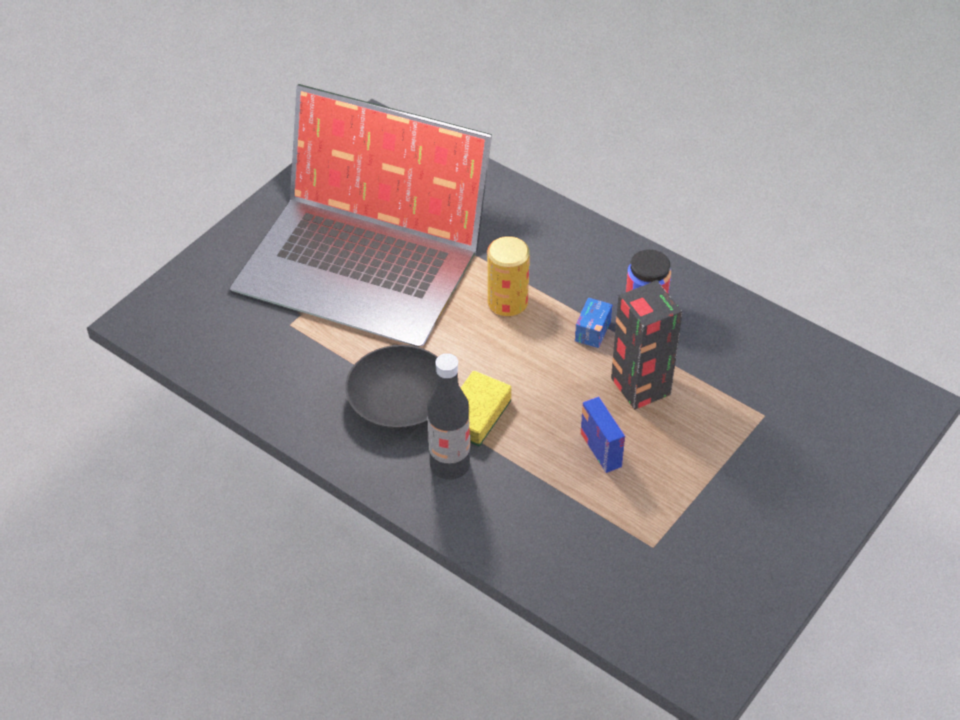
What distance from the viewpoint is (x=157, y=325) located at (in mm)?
2538

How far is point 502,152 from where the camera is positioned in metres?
3.882

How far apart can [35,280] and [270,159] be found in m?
0.646

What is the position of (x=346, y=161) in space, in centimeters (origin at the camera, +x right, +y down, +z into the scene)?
(-22.3, -33.1, 263.5)

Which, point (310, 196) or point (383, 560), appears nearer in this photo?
point (310, 196)

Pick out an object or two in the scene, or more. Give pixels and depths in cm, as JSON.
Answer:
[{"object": "can", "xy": [508, 276], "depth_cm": 247.3}, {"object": "box", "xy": [645, 344], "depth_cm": 230.9}]

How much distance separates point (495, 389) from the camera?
240.2cm

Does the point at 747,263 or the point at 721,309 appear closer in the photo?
the point at 721,309

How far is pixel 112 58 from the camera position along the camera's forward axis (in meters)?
4.128

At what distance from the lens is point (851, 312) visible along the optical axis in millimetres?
3529

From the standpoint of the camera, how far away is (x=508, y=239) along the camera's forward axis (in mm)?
2490

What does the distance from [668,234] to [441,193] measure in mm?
1206

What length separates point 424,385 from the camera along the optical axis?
8.029 feet

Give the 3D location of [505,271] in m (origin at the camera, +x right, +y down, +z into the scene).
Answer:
(0.040, -0.138, 2.465)

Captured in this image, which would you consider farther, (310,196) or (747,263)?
(747,263)

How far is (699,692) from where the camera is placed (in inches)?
82.77

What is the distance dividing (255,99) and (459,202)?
157.4 cm

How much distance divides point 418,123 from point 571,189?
4.209ft
